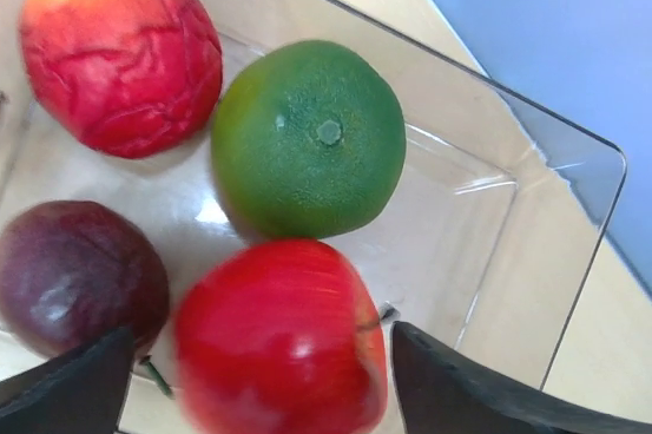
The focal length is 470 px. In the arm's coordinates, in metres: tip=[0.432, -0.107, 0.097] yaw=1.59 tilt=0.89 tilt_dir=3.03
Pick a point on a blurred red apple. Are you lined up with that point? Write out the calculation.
Blurred red apple: pixel (281, 349)
Going straight down, the gripper lands at: (260, 336)
Offset right in the image ~ 0.003 m
Offset up in the image ~ -0.001 m
Image right, in the arm's axes = (cos(yaw), sin(yaw)) = (cos(1.59), sin(1.59)) = (-0.019, 1.000)
Image up, in the arm's axes = (-sin(yaw), cos(yaw)) = (-1.000, -0.019)
Move = offset right * image right + offset up * image up = 0.003 * (-0.019, 1.000) + (-0.001) * (-1.000, -0.019) = (0.001, 0.003) m
Goal = tip + move = (0.432, -0.107) + (0.001, 0.003) = (0.433, -0.104) m
Length of the move = sqrt(0.001**2 + 0.003**2) = 0.003 m
Lined up (within 0.02 m)? 0.003 < 0.02, so yes
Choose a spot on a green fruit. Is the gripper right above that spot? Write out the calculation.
Green fruit: pixel (308, 137)
Going straight down, the gripper lands at: (260, 336)
Offset right in the image ~ 0.016 m
Offset up in the image ~ 0.065 m
Image right, in the arm's axes = (cos(yaw), sin(yaw)) = (cos(1.59), sin(1.59)) = (-0.019, 1.000)
Image up, in the arm's axes = (-sin(yaw), cos(yaw)) = (-1.000, -0.019)
Move = offset right * image right + offset up * image up = 0.016 * (-0.019, 1.000) + 0.065 * (-1.000, -0.019) = (-0.065, 0.015) m
Goal = tip + move = (0.432, -0.107) + (-0.065, 0.015) = (0.367, -0.092) m
Length of the move = sqrt((-0.065)**2 + 0.015**2) = 0.067 m
Lined up (within 0.02 m)? 0.067 >= 0.02, so no
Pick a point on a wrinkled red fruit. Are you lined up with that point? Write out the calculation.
Wrinkled red fruit: pixel (122, 66)
Going straight down, the gripper lands at: (260, 336)
Offset right in the image ~ -0.041 m
Offset up in the image ~ 0.082 m
Image right, in the arm's axes = (cos(yaw), sin(yaw)) = (cos(1.59), sin(1.59)) = (-0.019, 1.000)
Image up, in the arm's axes = (-sin(yaw), cos(yaw)) = (-1.000, -0.019)
Move = offset right * image right + offset up * image up = -0.041 * (-0.019, 1.000) + 0.082 * (-1.000, -0.019) = (-0.081, -0.043) m
Goal = tip + move = (0.432, -0.107) + (-0.081, -0.043) = (0.351, -0.150) m
Length of the move = sqrt((-0.081)**2 + (-0.043)**2) = 0.092 m
Lined up (within 0.02 m)? 0.092 >= 0.02, so no
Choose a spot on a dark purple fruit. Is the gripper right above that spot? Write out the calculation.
Dark purple fruit: pixel (74, 278)
Going straight down, the gripper lands at: (260, 336)
Offset right in the image ~ -0.058 m
Offset up in the image ~ 0.019 m
Image right, in the arm's axes = (cos(yaw), sin(yaw)) = (cos(1.59), sin(1.59)) = (-0.019, 1.000)
Image up, in the arm's axes = (-sin(yaw), cos(yaw)) = (-1.000, -0.019)
Move = offset right * image right + offset up * image up = -0.058 * (-0.019, 1.000) + 0.019 * (-1.000, -0.019) = (-0.018, -0.058) m
Goal = tip + move = (0.432, -0.107) + (-0.018, -0.058) = (0.414, -0.165) m
Length of the move = sqrt((-0.018)**2 + (-0.058)**2) = 0.061 m
Lined up (within 0.02 m)? 0.061 >= 0.02, so no
